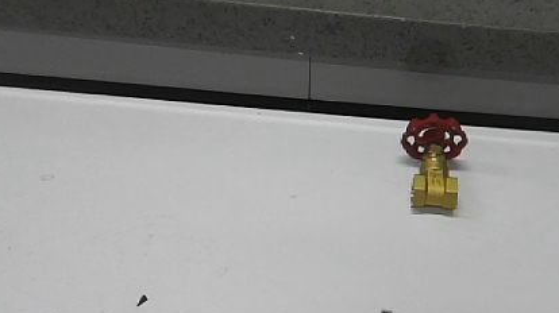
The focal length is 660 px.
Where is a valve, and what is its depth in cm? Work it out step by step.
Position in the image: (435, 139)
Opposite edges: (429, 205), (436, 115)
Span in pixels = sqrt((436 - 429)**2 + (205 - 115)**2) = 90 px
Actual span ~ 7.3 cm
Depth = focal length * actual span / span in pixels = 660 * 7.3 / 90 = 53.5 cm
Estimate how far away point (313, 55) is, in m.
0.557
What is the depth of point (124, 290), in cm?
42.5
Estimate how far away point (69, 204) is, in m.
0.481
